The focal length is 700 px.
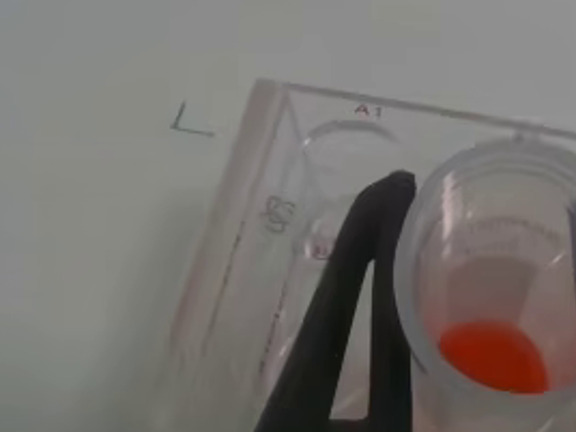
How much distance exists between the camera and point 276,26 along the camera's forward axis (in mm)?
267

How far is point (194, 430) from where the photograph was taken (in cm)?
20.8

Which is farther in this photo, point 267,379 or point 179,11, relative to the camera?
point 179,11

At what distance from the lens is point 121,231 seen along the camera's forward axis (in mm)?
240

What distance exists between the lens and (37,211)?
0.813ft

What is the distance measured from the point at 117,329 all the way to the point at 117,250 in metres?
0.026

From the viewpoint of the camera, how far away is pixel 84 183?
0.819ft

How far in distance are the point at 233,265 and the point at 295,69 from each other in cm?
7.7

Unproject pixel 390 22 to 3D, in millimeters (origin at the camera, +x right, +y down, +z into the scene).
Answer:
(39, -72, 261)

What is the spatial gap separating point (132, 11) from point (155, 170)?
0.231ft

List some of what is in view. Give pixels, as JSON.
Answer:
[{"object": "clear rack", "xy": [263, 233]}]

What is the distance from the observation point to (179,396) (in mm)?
213

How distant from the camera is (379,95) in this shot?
0.248 metres

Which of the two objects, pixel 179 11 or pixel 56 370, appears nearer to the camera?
pixel 56 370

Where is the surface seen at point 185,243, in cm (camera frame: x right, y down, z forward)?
(-3.1, 0.9, 23.4)

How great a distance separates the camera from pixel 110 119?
0.259 m

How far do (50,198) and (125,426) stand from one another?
3.21 inches

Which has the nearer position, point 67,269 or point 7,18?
point 67,269
